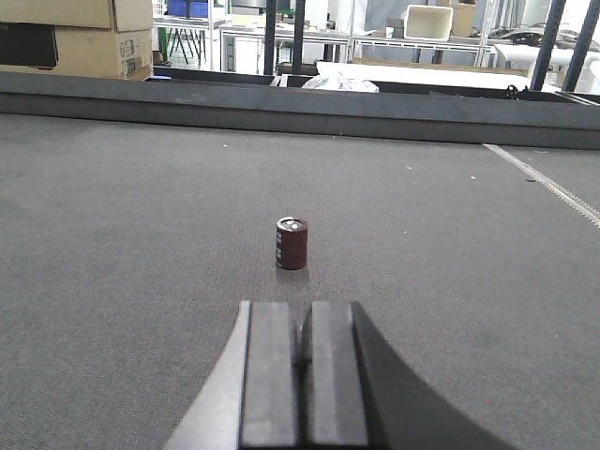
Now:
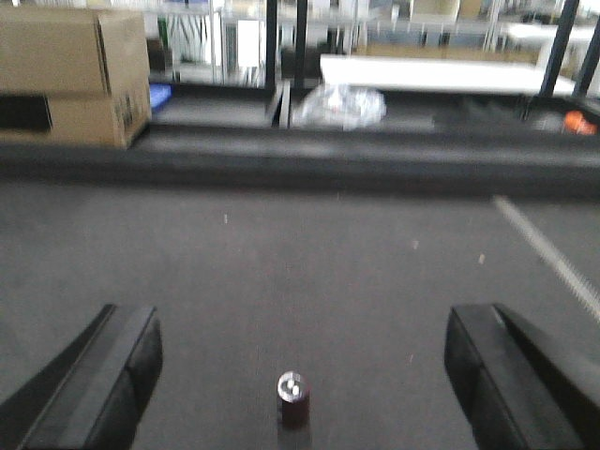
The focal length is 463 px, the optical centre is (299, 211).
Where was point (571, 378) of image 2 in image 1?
on the gripper
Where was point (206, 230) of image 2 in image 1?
[206, 151]
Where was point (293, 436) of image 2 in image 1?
[291, 273]
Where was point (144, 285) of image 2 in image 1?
[146, 181]
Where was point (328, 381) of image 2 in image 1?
[325, 244]
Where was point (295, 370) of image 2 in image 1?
hidden
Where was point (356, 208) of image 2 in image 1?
[352, 144]
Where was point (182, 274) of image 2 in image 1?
[182, 176]
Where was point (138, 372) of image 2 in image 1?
on the gripper
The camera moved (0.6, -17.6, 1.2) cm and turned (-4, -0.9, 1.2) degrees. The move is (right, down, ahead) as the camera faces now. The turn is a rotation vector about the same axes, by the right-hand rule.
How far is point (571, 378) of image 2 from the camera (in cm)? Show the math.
Same point in image 1: it moves with the camera, so can't triangulate
Estimated depth ≈ 8.2 cm
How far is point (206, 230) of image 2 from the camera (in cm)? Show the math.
Same point in image 1: (206, 151)
Lens distortion: small
Corrected for the turn = (206, 151) rotated by (4, 0.9, -1.2) degrees = (211, 120)
Disparity in y = 120 - 230 = -110 px
Pixels from centre = 120 - 211 = -91 px
Depth = (focal length · move down - pixels from centre · move ahead) / disparity = (463 · (-17.6) - (-91) · 1.2) / (-110) = (-8148.8 - (-109.2)) / (-110) = -8039.6 / (-110) = 73.1 cm
